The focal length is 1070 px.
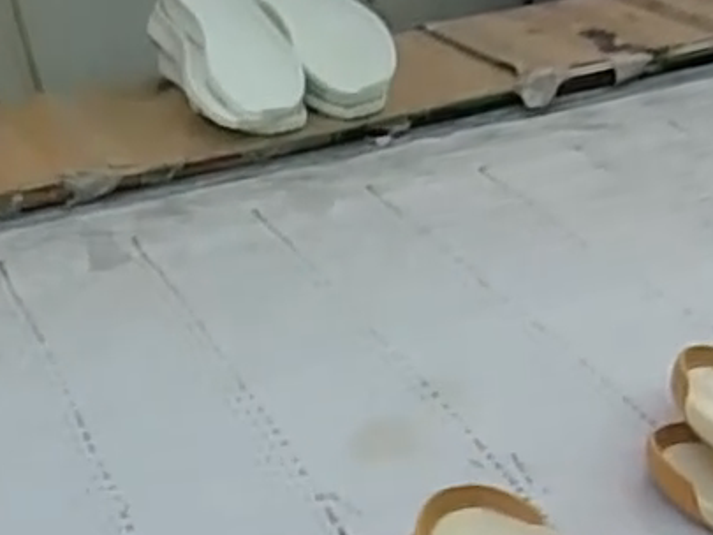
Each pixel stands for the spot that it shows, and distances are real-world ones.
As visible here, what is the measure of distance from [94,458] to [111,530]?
0.078 meters

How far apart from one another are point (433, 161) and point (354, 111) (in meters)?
0.110

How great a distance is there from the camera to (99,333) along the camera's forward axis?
87.0 centimetres

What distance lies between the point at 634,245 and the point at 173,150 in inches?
18.75

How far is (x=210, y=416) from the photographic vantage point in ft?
2.534

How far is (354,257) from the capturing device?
3.285 ft

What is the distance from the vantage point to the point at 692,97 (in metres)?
1.348

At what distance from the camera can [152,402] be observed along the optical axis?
0.789 m

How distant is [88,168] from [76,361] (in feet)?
1.061

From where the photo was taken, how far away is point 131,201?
1.090 metres

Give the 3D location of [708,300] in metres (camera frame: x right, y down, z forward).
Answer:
(0.294, 0.030, 0.938)

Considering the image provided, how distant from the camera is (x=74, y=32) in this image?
6.697 ft

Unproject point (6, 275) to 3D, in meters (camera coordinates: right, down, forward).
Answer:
(-0.322, 0.007, 0.957)

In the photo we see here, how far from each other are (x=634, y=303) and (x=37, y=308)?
1.672ft

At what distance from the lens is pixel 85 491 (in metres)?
0.697

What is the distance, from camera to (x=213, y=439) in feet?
2.462

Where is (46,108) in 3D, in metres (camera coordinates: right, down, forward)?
(-0.373, -0.190, 1.272)
